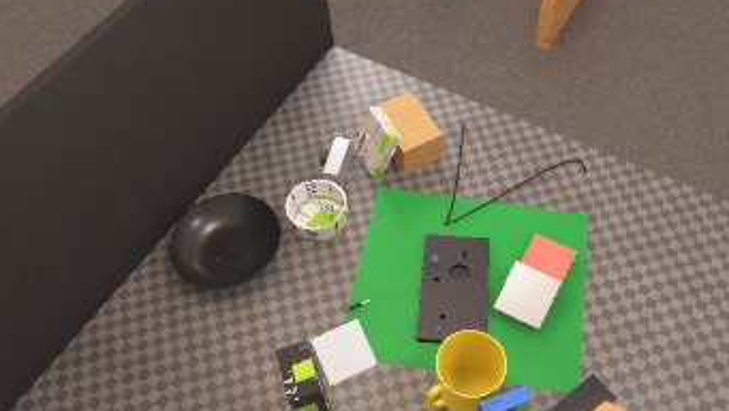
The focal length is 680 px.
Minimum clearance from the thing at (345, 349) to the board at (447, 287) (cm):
7 centimetres
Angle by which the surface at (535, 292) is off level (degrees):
22°
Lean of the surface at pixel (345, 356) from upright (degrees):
71°
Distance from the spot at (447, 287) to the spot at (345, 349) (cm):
20 centimetres
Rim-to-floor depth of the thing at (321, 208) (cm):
5 centimetres
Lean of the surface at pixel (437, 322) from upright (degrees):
89°
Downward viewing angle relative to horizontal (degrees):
55°
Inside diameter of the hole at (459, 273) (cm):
3 centimetres
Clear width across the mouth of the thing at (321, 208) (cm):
10 centimetres
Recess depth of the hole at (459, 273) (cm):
1 centimetre
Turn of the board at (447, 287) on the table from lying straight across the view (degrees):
83°
